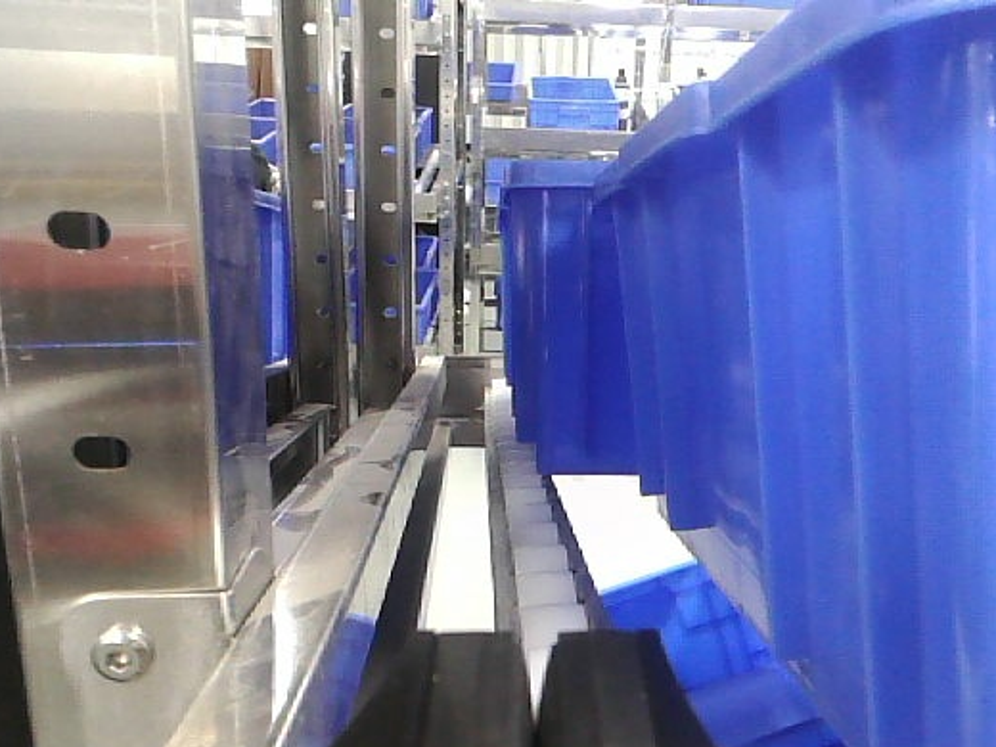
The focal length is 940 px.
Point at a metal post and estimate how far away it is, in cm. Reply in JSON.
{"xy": [395, 320], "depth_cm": 90.8}
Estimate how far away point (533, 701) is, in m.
0.098
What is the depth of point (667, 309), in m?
0.368
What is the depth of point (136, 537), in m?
0.228
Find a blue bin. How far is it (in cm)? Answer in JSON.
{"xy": [565, 315], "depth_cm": 51.2}
